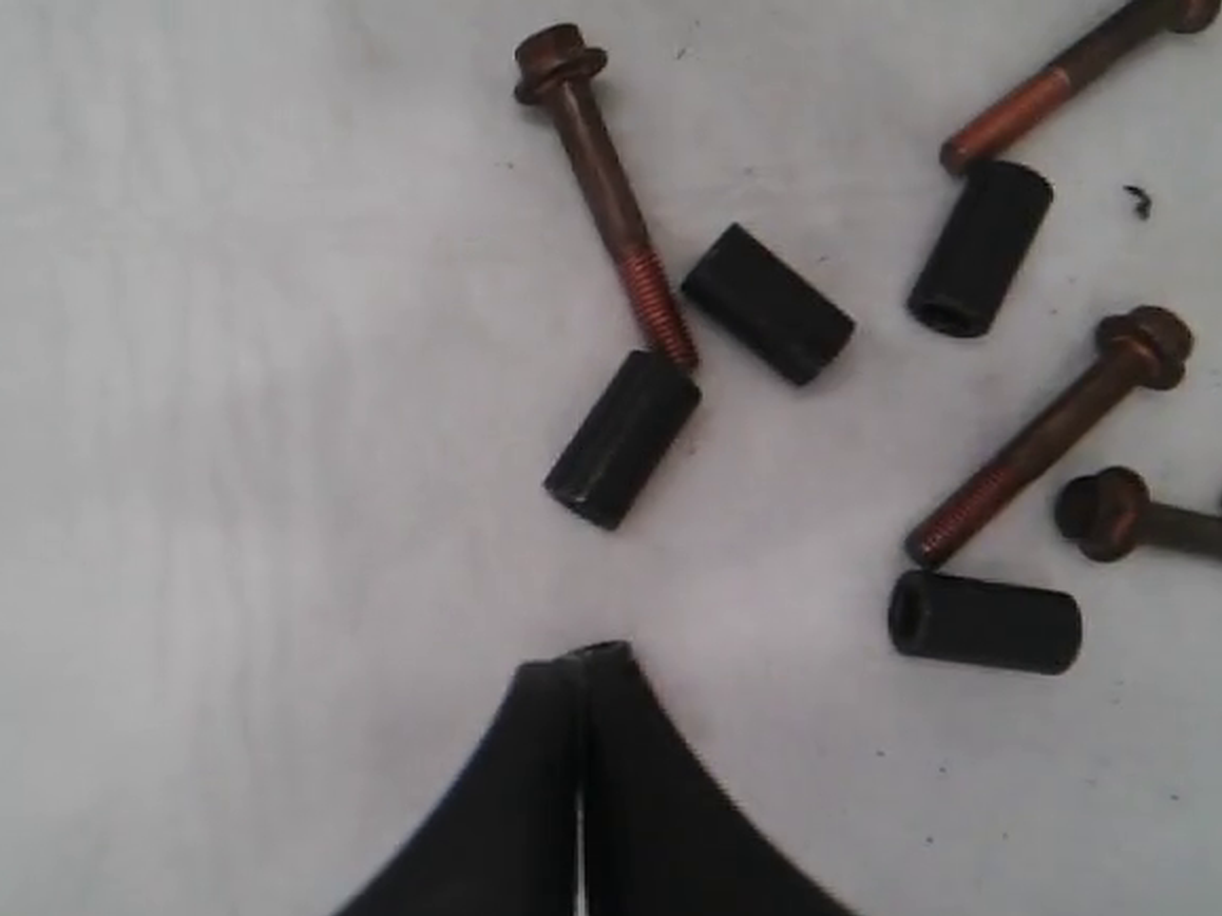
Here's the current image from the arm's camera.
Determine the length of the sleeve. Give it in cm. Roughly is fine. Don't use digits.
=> Four centimetres.
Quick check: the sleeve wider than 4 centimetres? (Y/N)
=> N.
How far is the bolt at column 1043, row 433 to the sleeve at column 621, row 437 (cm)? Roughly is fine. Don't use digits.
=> Nine centimetres.
